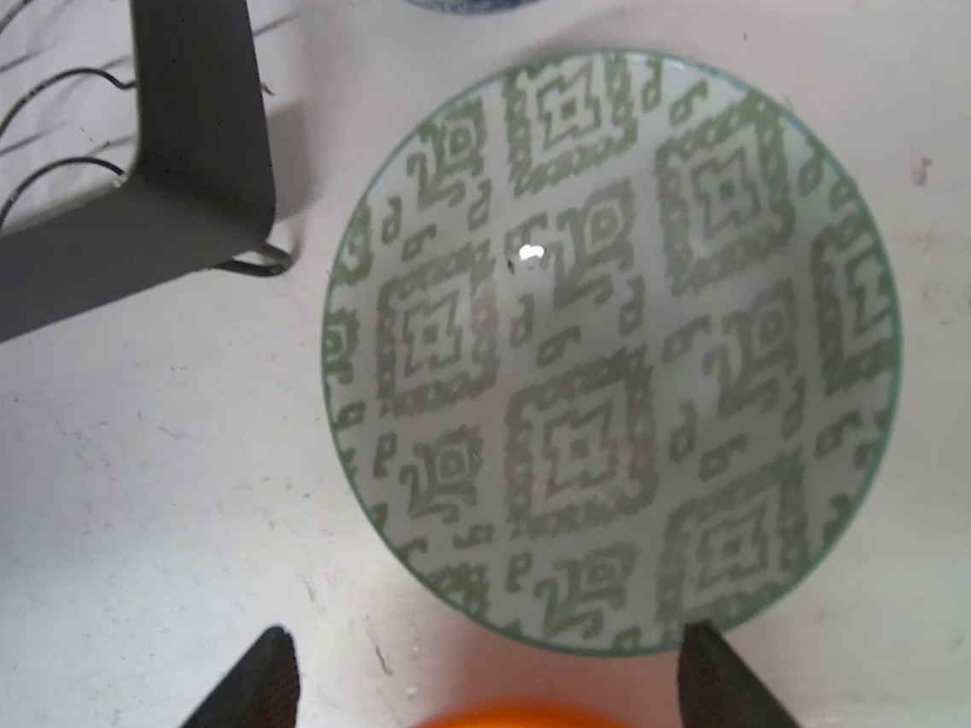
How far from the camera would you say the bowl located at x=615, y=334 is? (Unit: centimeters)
It's 17.2 cm away.
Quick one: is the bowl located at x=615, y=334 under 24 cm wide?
Yes.
